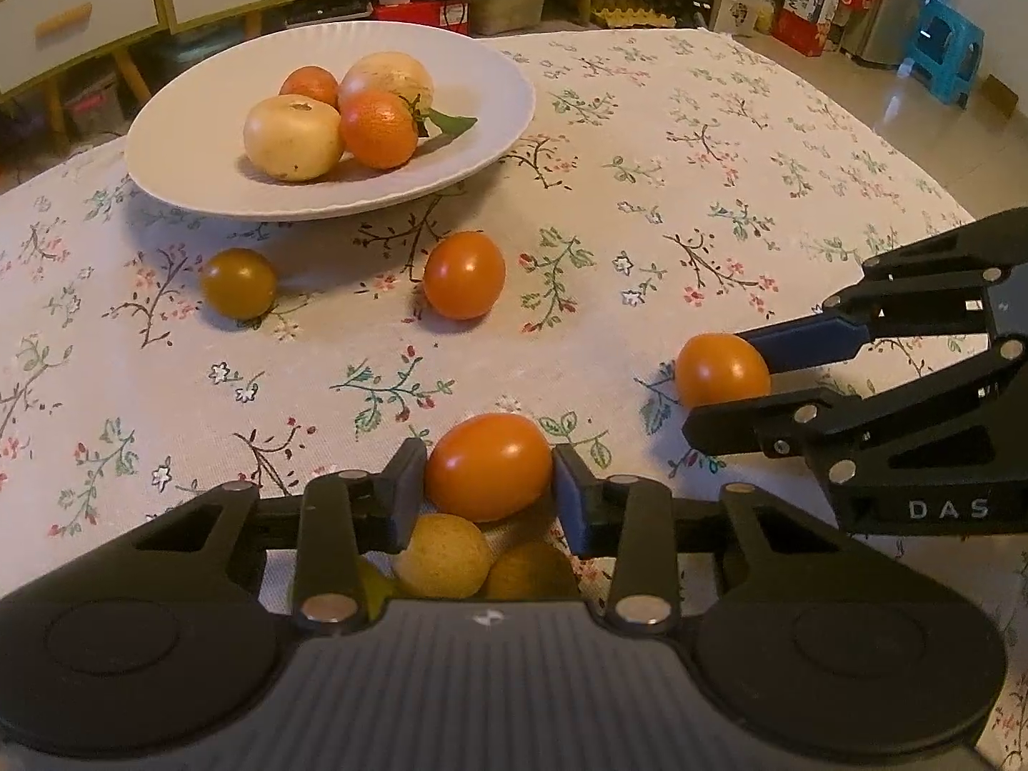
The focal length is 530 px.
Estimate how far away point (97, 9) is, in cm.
63.4
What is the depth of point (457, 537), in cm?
13.0
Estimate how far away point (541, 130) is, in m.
0.29
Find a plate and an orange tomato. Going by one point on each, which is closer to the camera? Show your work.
Plate: at (176, 150), depth ~ 22.3 cm
Orange tomato: at (488, 466), depth ~ 14.2 cm
Depths: 14.2 < 22.3
Closer to the camera: orange tomato
